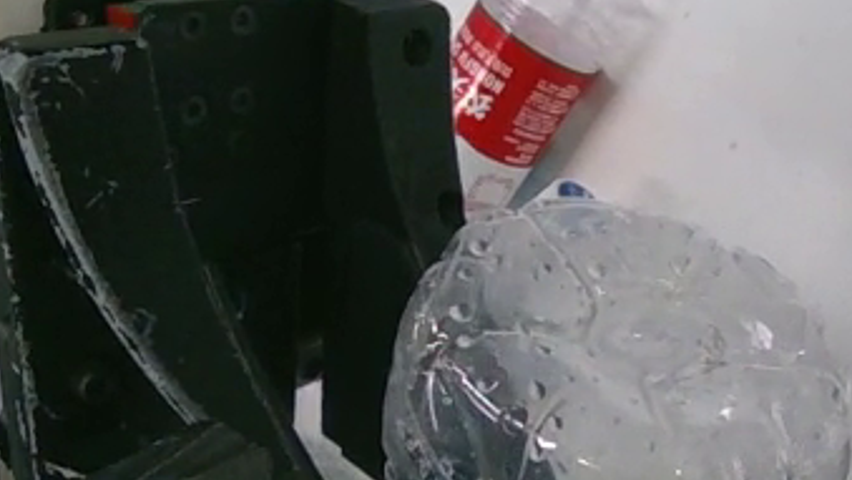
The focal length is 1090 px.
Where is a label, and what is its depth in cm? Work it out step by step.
Location: (518, 94)
Edges: (472, 147), (531, 48)
Apparent size = √((531 - 472)² + (147 - 48)²) = 115 px
Physical size ≈ 5.1 cm
Depth = focal length × physical size / apparent size = 1090 × 5.1 / 115 = 48.3 cm
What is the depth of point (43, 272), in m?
0.175
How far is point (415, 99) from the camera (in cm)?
21.0
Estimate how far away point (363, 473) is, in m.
0.231
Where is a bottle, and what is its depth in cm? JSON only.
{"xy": [614, 385], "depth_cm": 13.7}
